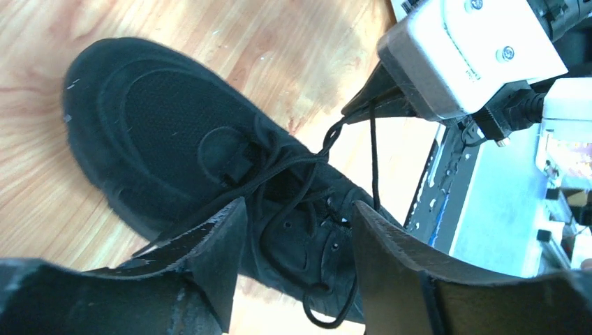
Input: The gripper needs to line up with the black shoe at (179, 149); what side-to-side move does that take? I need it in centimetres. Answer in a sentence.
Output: The left/right gap between the gripper fingers and the black shoe at (179, 149) measures 5.7 cm left.
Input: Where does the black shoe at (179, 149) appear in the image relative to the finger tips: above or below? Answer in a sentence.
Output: In the image, the black shoe at (179, 149) is above the finger tips.
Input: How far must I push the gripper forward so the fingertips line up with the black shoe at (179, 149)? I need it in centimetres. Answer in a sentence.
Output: The forward distance from the fingertips along the gripper's axis to the black shoe at (179, 149) is 1.8 cm.
